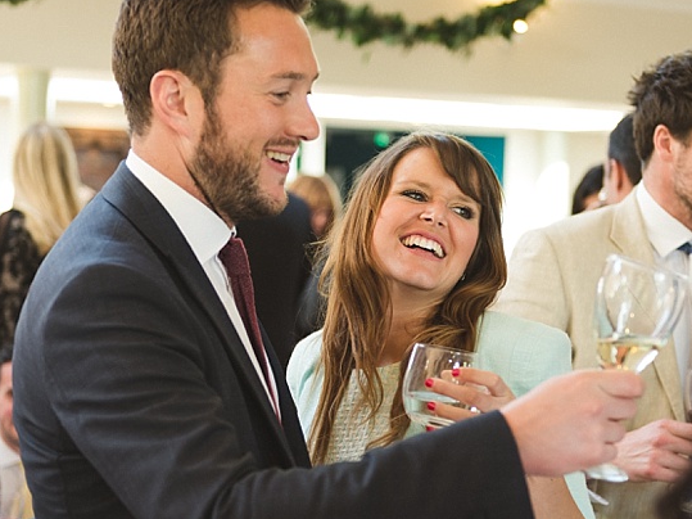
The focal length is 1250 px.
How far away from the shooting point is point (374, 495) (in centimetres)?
126

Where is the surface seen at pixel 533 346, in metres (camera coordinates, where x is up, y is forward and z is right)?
(-0.15, 2.10, 0.32)

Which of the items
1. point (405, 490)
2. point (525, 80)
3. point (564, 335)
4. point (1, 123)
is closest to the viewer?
point (405, 490)

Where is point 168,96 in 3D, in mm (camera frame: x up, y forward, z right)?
(211, 1637, -230)

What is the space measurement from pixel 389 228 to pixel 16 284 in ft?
7.94

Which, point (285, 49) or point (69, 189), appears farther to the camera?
point (69, 189)

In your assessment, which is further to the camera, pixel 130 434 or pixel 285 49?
pixel 285 49

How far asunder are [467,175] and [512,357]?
385 mm

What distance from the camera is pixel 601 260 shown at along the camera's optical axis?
263 centimetres

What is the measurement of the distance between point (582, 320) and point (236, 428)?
4.16 feet

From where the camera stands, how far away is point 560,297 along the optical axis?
2600 mm

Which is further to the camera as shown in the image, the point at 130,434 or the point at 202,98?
the point at 202,98

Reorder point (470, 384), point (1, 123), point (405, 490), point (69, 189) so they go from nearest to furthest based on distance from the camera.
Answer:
point (405, 490), point (470, 384), point (69, 189), point (1, 123)

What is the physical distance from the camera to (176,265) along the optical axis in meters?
1.51

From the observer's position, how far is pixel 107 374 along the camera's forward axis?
1.34 meters

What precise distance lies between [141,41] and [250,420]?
526 mm

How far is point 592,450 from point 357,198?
46.0 inches

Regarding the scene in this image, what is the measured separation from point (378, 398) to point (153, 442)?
871mm

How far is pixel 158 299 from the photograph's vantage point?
1.39 metres

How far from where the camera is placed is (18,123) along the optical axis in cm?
724

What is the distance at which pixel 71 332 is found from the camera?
1.38 metres

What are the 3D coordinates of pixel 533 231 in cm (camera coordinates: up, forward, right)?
(6, 267, 40)

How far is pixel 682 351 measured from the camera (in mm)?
2551
